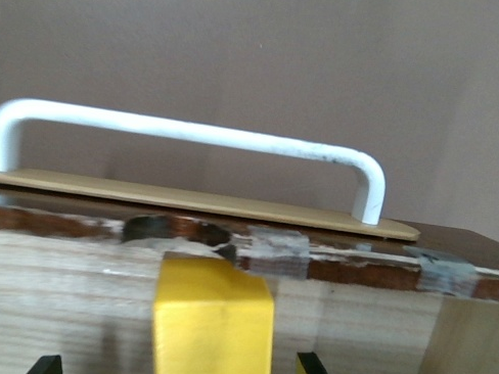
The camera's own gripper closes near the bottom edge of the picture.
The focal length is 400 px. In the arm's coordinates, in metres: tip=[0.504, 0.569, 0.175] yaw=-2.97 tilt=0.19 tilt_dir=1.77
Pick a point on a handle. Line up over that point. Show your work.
Handle: at (183, 132)
Going straight down, the gripper lands at: (180, 360)
Gap right in the image: about 0.003 m
Gap up in the image: about 0.091 m
Image right, in the arm's axes = (cos(yaw), sin(yaw)) = (cos(-2.97), sin(-2.97)) = (-0.985, -0.171)
Image up, in the arm's axes = (-sin(yaw), cos(yaw)) = (0.171, -0.985)
Move = gap right * image right + gap up * image up = 0.003 * (-0.985, -0.171) + 0.091 * (0.171, -0.985) = (0.013, -0.090) m
Goal = tip + move = (0.504, 0.569) + (0.013, -0.090) = (0.517, 0.479) m
Length of the move = sqrt(0.013^2 + (-0.090)^2) = 0.091 m
Lined up before the move (within 0.02 m)? 0.091 >= 0.02, so no
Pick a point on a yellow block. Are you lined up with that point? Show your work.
Yellow block: at (211, 329)
Going straight down, the gripper lands at: (180, 360)
Gap right in the image: about 0.012 m
Gap up in the image: about 0.019 m
Image right, in the arm's axes = (cos(yaw), sin(yaw)) = (cos(-2.97), sin(-2.97)) = (-0.985, -0.171)
Image up, in the arm's axes = (-sin(yaw), cos(yaw)) = (0.171, -0.985)
Move = gap right * image right + gap up * image up = 0.012 * (-0.985, -0.171) + 0.019 * (0.171, -0.985) = (-0.009, -0.021) m
Goal = tip + move = (0.504, 0.569) + (-0.009, -0.021) = (0.495, 0.548) m
Length of the move = sqrt((-0.009)^2 + (-0.021)^2) = 0.023 m
Lined up (within 0.02 m)? 0.023 >= 0.02, so no
